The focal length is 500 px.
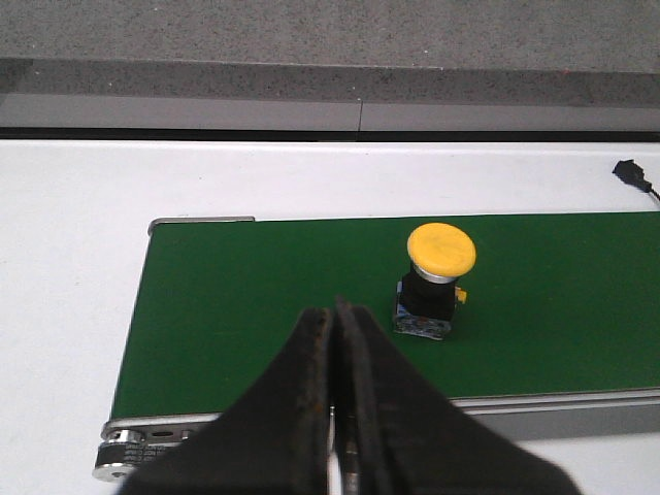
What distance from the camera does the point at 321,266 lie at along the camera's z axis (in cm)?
36.5

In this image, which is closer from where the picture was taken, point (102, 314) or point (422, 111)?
point (102, 314)

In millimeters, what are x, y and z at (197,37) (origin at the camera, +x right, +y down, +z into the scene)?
(-138, -193, 526)

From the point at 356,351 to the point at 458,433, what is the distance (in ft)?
0.100

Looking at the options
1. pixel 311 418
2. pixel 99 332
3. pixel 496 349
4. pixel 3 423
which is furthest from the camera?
pixel 99 332

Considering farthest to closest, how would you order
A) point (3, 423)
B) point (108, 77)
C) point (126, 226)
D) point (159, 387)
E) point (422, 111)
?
point (422, 111) > point (108, 77) > point (126, 226) > point (3, 423) > point (159, 387)

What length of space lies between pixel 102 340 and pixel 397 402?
1.217 ft

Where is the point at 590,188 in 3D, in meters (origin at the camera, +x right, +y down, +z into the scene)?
(0.275, -0.039, 0.540)

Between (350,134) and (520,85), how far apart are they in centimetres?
18.7

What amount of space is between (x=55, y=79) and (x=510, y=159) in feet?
1.590

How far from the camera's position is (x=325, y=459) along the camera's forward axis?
7.2cm

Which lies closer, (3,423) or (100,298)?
(3,423)

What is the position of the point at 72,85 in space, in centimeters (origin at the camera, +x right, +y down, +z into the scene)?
(-25.9, -14.0, 51.1)

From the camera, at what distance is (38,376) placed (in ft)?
1.208

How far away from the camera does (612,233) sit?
39.8 centimetres

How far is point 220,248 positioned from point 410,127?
11.80 inches

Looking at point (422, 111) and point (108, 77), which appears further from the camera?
point (422, 111)

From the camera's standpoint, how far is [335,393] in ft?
0.354

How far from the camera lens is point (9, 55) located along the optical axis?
48.6 centimetres

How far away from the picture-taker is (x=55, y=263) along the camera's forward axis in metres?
0.438

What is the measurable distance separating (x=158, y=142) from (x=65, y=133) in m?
0.101

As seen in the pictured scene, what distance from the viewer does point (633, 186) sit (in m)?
0.544

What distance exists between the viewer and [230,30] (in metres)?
0.542
